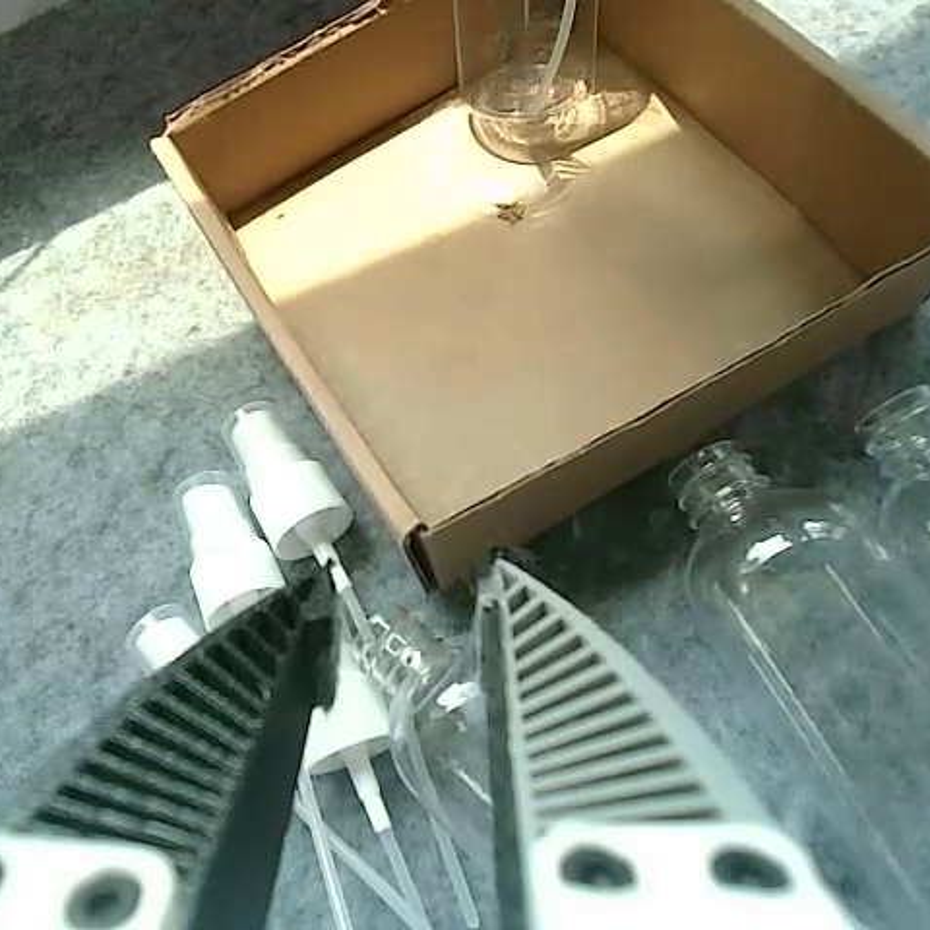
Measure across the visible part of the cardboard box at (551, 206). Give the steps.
Physical span ~ 15.5 cm
Edges: (286, 365), (817, 48)
Span in the image = sqrt((817 - 286)**2 + (365 - 48)**2) = 618 px
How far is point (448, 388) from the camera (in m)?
0.246
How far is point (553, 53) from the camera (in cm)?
27.7
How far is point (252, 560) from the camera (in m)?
0.220
